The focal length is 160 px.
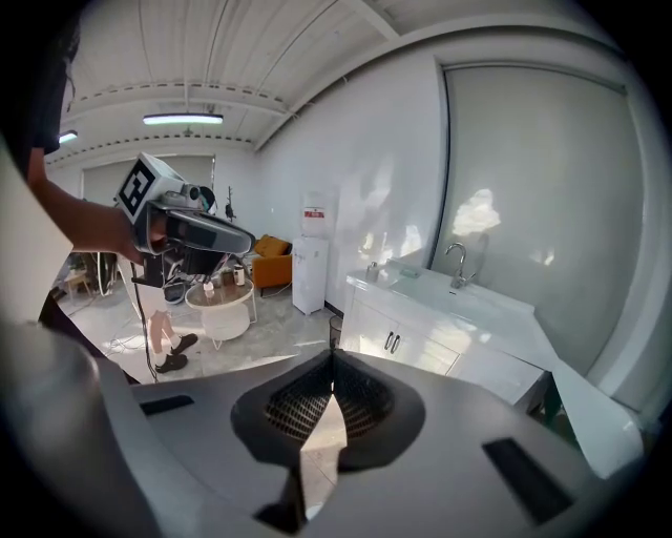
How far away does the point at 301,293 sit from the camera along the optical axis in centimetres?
178.6

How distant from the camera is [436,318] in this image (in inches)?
21.56

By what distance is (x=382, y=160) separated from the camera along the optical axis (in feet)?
3.606

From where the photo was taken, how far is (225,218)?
3.330m

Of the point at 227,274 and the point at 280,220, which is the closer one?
the point at 227,274

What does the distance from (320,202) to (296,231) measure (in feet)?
2.795

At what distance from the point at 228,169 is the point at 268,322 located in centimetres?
399.6

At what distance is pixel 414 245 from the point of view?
1.044m

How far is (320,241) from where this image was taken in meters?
1.634

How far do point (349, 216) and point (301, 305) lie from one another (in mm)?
1117

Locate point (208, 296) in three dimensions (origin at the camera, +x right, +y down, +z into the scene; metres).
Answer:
(-1.083, 0.214, 1.141)

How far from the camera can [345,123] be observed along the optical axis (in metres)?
1.285

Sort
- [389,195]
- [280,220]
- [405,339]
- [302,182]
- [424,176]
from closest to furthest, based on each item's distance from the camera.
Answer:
[405,339], [424,176], [389,195], [302,182], [280,220]

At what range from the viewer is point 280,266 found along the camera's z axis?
2.126 meters

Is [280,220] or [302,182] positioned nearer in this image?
[302,182]

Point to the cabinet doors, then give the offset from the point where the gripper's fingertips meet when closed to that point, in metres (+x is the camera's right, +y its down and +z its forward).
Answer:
[397,344], offset (0.316, 0.306, 0.614)

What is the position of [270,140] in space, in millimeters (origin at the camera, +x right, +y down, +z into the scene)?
(-1441, -2931, 2798)

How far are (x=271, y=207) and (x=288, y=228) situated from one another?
0.936m
